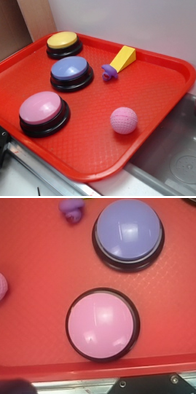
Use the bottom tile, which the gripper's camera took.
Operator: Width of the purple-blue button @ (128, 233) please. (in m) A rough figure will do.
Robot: 0.08
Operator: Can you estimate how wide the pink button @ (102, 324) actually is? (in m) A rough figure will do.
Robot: 0.08
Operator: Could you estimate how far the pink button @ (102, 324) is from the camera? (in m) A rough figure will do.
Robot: 0.26
